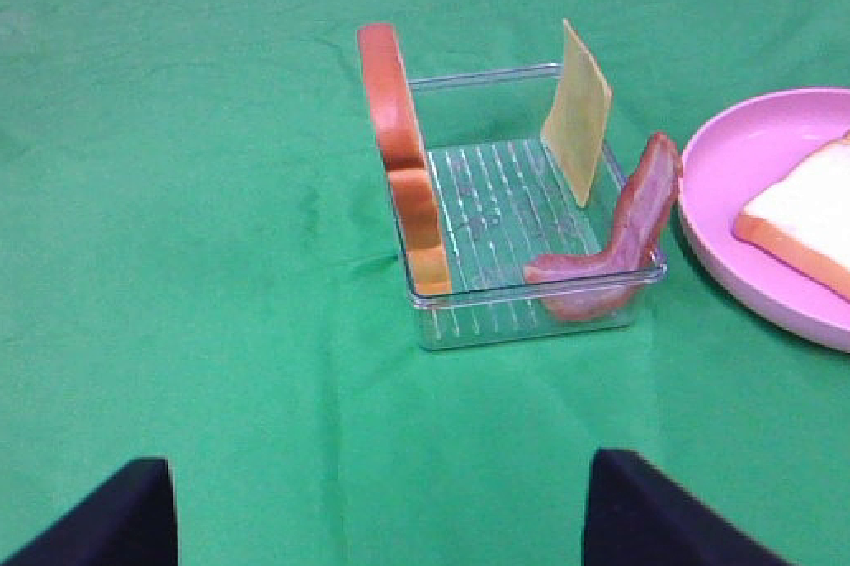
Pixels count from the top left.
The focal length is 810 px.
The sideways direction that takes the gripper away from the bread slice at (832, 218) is left.
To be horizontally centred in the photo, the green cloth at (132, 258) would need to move right.
